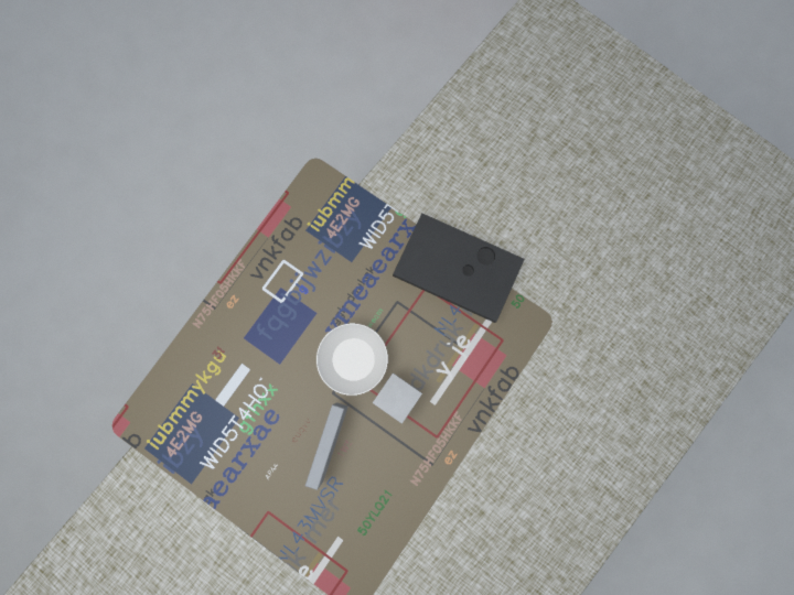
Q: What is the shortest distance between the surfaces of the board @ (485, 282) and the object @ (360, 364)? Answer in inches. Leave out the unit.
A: 3
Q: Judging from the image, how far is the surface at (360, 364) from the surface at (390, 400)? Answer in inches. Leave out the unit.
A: 3
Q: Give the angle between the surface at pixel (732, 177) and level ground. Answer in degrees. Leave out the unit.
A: 0
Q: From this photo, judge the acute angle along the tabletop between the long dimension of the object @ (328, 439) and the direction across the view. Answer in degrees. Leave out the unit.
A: 72
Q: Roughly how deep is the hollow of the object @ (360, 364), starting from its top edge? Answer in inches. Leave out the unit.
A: 1
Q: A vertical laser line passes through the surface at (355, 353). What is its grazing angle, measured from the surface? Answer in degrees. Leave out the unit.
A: 90
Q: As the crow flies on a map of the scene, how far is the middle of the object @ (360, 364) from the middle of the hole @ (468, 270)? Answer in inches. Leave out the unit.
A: 8
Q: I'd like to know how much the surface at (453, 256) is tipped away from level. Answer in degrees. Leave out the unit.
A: 0
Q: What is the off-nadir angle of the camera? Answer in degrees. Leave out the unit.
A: 8
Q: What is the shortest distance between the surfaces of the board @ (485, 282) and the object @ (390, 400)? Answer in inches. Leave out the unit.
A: 5
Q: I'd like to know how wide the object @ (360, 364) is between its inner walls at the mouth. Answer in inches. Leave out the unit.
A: 4
